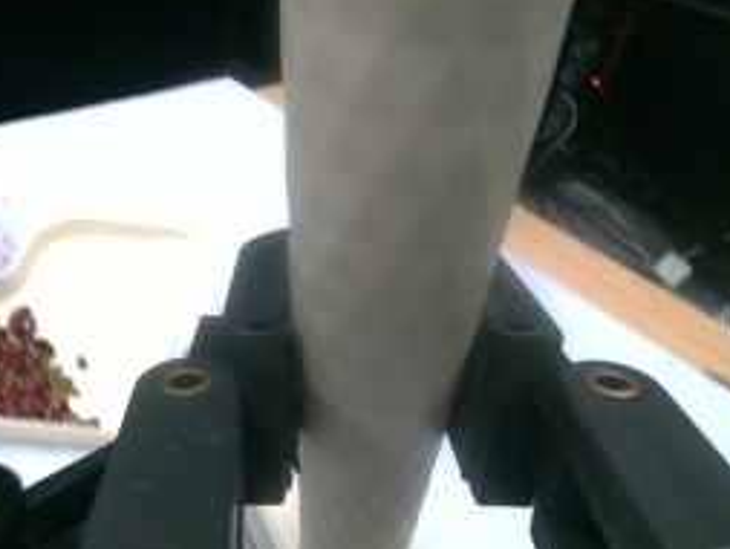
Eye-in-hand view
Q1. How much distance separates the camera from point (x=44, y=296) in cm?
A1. 37.6 centimeters

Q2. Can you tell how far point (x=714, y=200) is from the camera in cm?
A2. 172.2 centimeters

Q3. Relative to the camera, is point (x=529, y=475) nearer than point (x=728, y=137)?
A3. yep

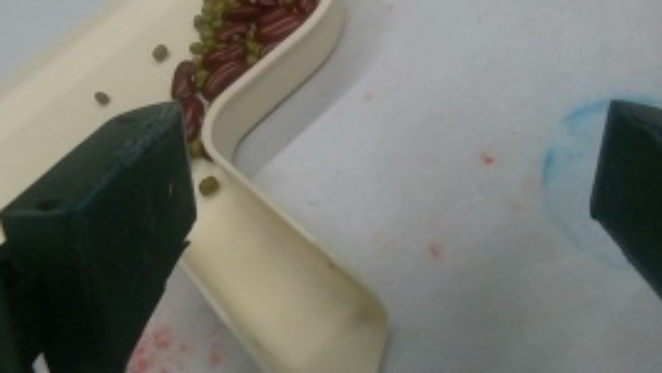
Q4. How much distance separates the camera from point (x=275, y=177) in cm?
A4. 15.7 centimeters

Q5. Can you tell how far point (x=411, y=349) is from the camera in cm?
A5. 12.4 centimeters

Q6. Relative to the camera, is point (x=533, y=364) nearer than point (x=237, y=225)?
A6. yep

